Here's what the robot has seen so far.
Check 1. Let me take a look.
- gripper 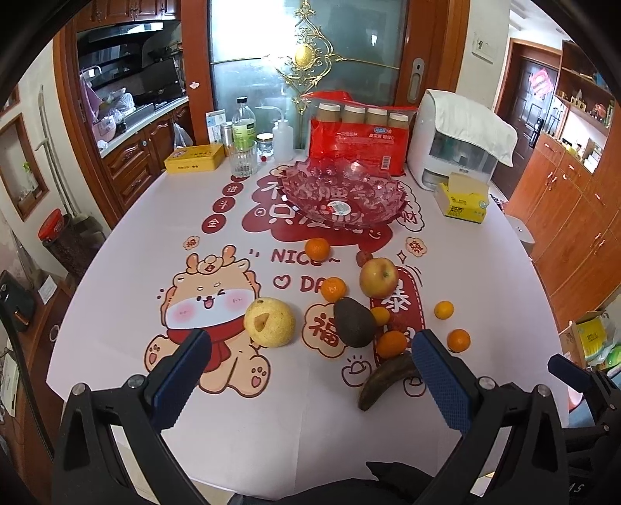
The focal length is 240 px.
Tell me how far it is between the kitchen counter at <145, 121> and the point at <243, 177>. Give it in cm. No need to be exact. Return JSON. {"result_cm": 132}
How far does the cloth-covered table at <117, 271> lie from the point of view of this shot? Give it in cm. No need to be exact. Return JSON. {"result_cm": 39}
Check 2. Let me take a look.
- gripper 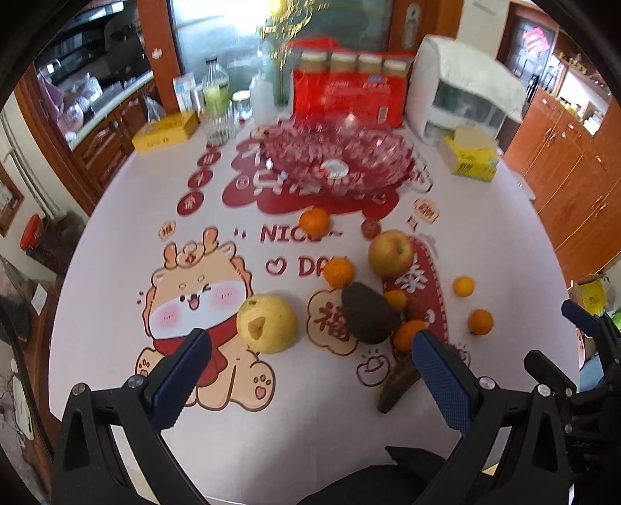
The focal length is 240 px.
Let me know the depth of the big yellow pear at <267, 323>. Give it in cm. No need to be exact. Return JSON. {"result_cm": 24}
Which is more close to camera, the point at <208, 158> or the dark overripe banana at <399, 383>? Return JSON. {"result": "dark overripe banana at <399, 383>"}
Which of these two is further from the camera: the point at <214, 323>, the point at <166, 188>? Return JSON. {"result": "point at <166, 188>"}
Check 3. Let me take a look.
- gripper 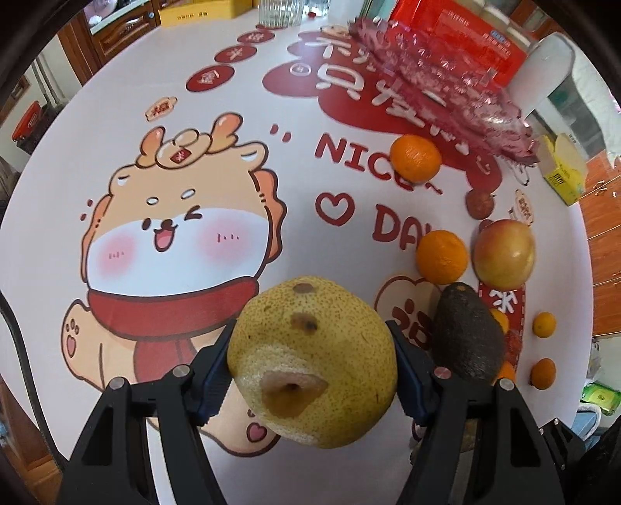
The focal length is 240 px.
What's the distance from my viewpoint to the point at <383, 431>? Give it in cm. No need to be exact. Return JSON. {"result_cm": 14}
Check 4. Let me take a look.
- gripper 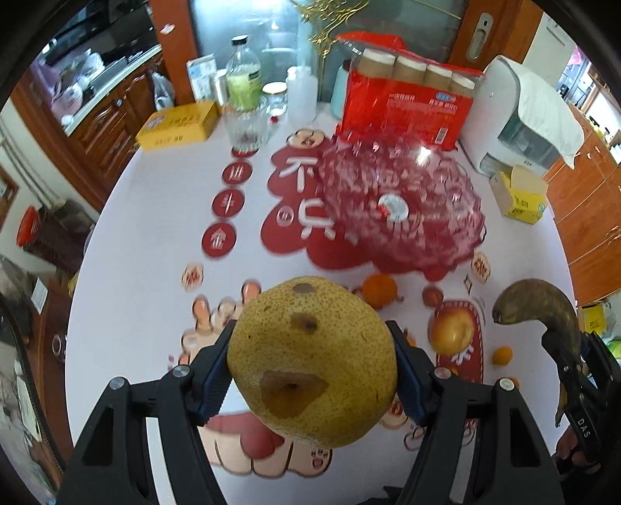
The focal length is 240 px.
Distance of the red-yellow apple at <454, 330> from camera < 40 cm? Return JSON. {"result": true}
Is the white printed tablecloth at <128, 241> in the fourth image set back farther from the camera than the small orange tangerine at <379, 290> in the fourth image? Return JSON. {"result": true}
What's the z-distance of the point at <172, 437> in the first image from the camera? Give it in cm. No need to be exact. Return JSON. {"result_cm": 22}
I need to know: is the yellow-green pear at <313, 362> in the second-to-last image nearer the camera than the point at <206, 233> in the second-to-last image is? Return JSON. {"result": true}
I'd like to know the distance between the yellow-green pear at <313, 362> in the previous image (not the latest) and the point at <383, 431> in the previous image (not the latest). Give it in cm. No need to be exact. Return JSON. {"result_cm": 13}
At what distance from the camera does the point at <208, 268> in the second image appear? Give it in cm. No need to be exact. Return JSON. {"result_cm": 33}
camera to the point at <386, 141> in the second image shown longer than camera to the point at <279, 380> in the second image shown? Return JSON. {"result": true}
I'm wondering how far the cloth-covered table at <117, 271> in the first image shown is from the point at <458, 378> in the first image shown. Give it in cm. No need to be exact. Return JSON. {"result_cm": 57}
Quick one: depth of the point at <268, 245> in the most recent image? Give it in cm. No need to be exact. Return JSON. {"result_cm": 34}
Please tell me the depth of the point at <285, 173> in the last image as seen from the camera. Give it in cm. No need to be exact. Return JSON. {"result_cm": 39}
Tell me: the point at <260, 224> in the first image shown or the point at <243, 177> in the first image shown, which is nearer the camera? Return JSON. {"result": "point at <260, 224> in the first image shown"}
